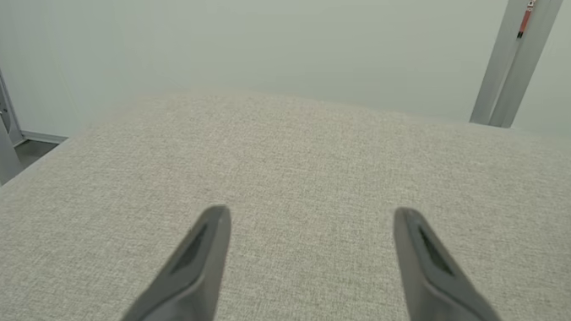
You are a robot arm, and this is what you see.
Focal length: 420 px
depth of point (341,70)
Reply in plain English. From the lens, point (341,70) is about 753 mm away.
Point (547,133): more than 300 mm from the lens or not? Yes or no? Yes.
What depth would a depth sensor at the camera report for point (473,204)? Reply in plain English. Point (473,204) is at a depth of 297 mm.
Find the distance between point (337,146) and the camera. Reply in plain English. Seen from the camera, point (337,146) lies at a depth of 365 mm.
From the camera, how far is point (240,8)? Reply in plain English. The z-distance from the camera to point (240,8) is 736 mm.
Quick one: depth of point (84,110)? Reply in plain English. Point (84,110) has a depth from the camera of 895 mm.
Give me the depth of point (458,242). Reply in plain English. Point (458,242) has a depth from the camera of 260 mm.
